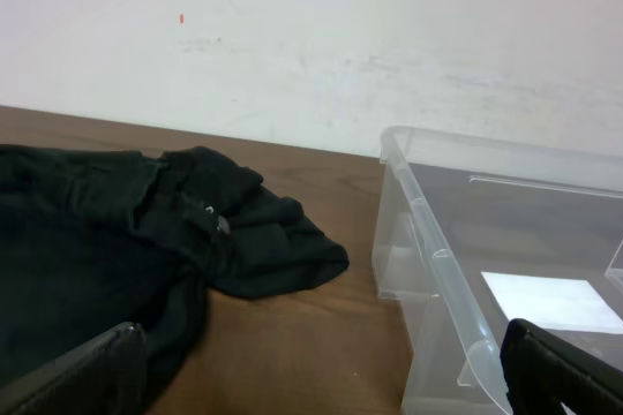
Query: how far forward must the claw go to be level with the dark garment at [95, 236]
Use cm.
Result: Moving straight along its axis, the tool tip reaches the level of the dark garment at [95, 236] after 16.3 centimetres.
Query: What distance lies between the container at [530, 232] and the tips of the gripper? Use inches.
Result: The container at [530, 232] is located 15.1 inches from the end effector's fingertips.
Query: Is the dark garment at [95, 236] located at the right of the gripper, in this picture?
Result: no
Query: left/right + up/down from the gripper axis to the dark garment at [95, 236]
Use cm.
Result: In the gripper's own frame, pointing the fingers straight at the dark garment at [95, 236] calls for a shift of 16.1 centimetres to the left and 6.6 centimetres down.
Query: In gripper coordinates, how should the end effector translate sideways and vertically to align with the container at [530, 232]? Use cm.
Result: In the gripper's own frame, pointing the fingers straight at the container at [530, 232] calls for a shift of 23.1 centimetres to the right and 12.7 centimetres down.
